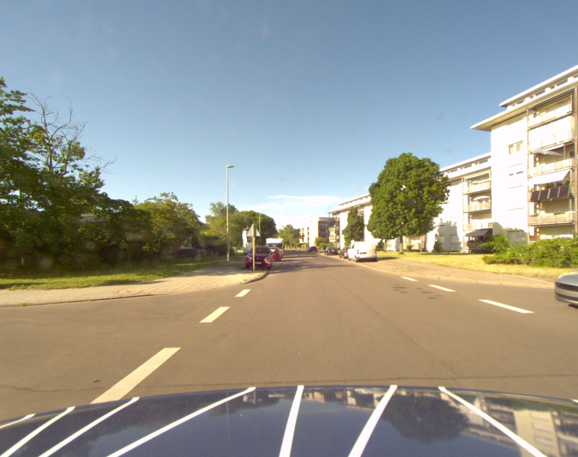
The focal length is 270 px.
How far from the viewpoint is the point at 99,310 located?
7.69m

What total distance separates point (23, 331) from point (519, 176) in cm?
4460

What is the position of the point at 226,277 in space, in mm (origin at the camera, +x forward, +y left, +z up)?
(14219, 3197, -2581)

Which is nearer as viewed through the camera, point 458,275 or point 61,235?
point 458,275

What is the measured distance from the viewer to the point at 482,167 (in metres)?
39.0

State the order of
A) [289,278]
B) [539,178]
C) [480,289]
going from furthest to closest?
1. [539,178]
2. [289,278]
3. [480,289]

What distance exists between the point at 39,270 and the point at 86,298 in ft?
36.5

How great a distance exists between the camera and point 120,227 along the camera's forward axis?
68.7 ft

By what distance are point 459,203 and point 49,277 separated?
49.9m

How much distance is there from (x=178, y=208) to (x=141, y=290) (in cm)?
1484

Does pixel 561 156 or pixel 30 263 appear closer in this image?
pixel 30 263

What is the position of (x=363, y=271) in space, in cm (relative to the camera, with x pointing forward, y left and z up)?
(1523, -424, -244)

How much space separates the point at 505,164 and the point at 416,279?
34171 mm

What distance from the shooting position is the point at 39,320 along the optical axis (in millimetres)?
6779

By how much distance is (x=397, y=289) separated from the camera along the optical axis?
8.94 m

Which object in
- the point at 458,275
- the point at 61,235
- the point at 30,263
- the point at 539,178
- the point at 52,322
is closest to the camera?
the point at 52,322

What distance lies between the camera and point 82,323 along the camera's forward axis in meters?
6.38

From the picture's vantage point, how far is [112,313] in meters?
7.22

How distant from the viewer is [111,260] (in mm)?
20289

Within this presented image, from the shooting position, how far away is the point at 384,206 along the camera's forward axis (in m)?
29.3

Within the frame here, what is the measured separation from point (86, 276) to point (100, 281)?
432 cm

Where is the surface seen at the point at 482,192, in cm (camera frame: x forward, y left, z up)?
(4002, -2888, 529)

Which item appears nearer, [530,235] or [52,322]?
[52,322]
